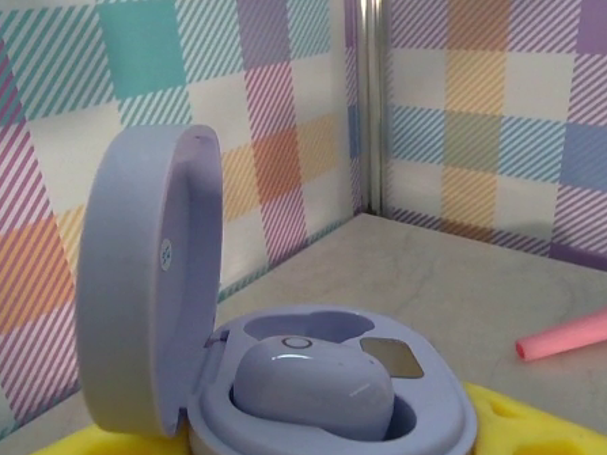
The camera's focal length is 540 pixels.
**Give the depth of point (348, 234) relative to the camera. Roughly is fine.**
About 80 cm.

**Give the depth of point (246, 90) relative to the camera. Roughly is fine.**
About 65 cm.

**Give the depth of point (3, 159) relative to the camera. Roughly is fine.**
About 45 cm.

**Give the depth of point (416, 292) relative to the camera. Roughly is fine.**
About 64 cm.

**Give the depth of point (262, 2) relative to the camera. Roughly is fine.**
About 64 cm.

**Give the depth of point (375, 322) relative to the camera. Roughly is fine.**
About 10 cm.

